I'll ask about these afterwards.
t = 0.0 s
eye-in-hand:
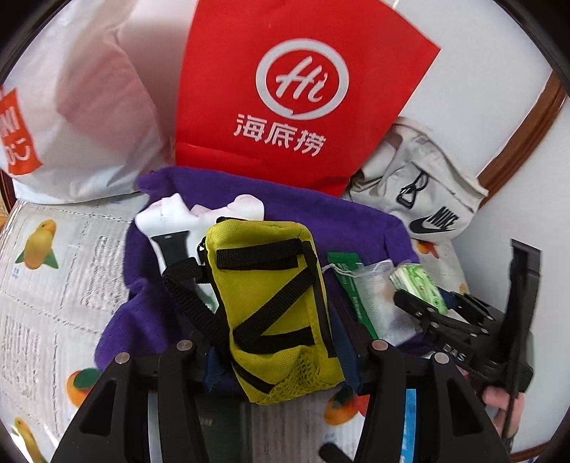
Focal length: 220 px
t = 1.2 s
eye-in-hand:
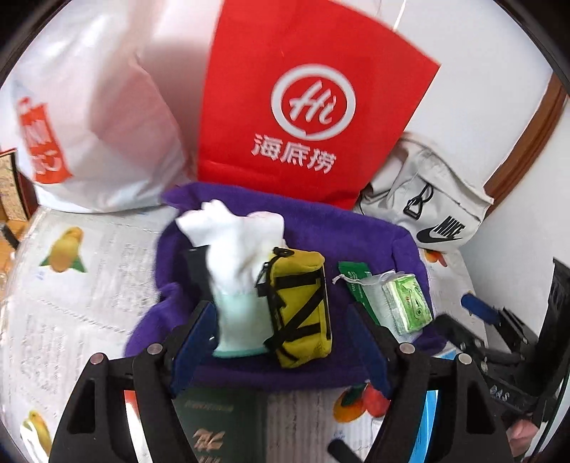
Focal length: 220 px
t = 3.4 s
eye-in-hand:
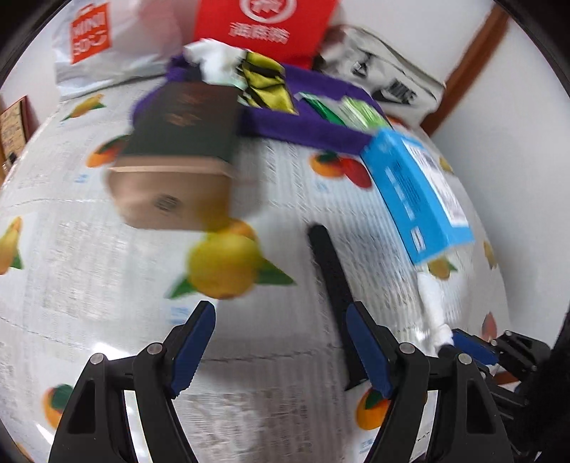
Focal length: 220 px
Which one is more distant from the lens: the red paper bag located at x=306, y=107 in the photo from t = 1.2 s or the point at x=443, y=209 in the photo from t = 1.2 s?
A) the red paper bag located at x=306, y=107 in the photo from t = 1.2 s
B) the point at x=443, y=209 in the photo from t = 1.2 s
B
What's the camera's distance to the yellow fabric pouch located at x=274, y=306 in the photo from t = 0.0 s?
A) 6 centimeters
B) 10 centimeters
B
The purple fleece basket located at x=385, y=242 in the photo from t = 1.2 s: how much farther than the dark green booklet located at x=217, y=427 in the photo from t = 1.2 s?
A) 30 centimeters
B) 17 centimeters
B
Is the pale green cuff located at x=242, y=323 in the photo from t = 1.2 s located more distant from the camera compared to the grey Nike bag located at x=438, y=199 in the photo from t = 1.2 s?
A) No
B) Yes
A
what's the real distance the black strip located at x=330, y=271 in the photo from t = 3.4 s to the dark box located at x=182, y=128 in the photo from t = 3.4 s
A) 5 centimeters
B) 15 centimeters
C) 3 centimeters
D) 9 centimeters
B
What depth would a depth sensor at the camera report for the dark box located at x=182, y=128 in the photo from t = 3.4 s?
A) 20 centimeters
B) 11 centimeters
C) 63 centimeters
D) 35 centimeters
B
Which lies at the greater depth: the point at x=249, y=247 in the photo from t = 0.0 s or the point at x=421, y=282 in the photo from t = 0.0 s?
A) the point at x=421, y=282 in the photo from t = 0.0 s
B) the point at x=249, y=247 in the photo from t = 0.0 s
A
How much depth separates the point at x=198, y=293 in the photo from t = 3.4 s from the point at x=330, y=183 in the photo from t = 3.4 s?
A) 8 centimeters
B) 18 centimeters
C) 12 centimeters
A
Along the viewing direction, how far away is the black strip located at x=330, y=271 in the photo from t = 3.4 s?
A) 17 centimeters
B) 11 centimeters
A
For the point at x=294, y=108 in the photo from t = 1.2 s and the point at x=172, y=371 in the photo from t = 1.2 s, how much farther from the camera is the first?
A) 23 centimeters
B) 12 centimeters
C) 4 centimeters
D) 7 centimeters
B
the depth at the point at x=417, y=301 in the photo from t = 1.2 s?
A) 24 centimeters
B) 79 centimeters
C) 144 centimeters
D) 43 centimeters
A
